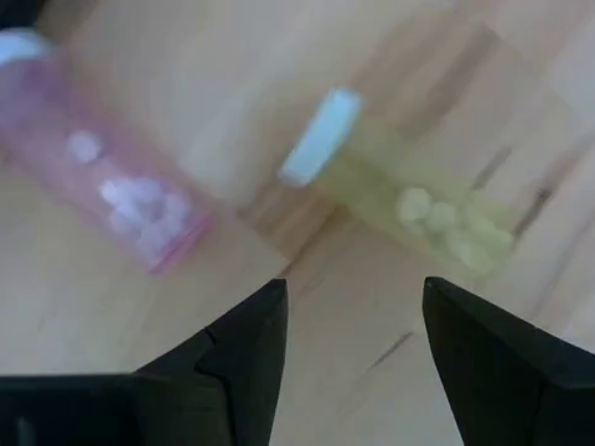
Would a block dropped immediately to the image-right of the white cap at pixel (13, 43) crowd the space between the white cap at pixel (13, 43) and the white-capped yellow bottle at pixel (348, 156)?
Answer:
yes
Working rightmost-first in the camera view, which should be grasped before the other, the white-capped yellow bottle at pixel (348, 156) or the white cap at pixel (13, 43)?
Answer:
the white-capped yellow bottle
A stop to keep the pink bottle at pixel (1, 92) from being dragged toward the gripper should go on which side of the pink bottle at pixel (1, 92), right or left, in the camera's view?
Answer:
right
